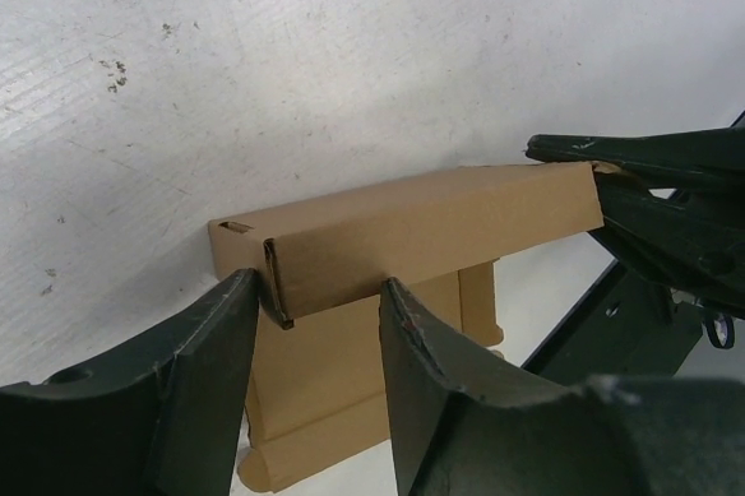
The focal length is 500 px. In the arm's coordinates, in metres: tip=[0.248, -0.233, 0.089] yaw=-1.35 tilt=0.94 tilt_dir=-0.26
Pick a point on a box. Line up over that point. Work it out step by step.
Box: pixel (431, 231)
Going straight down, the gripper lands at: (317, 285)
Offset right in the picture: about 0.033 m
Offset up in the picture: about 0.015 m
Picture right, in the arm's axes = (cos(yaw), sin(yaw)) = (cos(-1.35), sin(-1.35)) = (0.219, -0.976)
Picture up, in the arm's axes = (-sin(yaw), cos(yaw)) = (0.976, 0.219)
Move = offset right * picture right + offset up * picture up = 0.033 * (0.219, -0.976) + 0.015 * (0.976, 0.219) = (0.022, -0.029) m
Target = tip + move = (0.248, -0.233) + (0.022, -0.029) = (0.270, -0.262) m
Length of the move = sqrt(0.022^2 + (-0.029)^2) = 0.036 m
Lined up already (within 0.02 m)? 0.036 >= 0.02, so no
